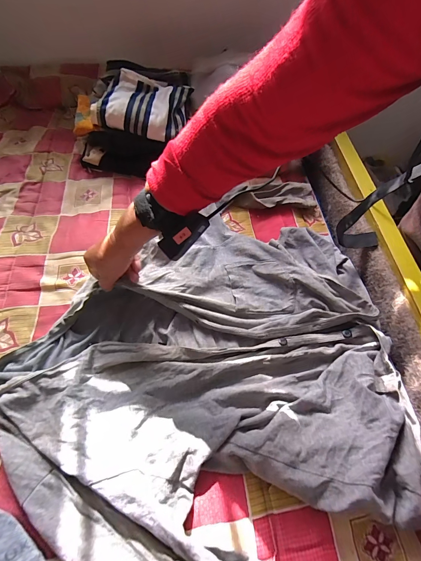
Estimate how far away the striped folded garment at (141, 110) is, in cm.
67.6
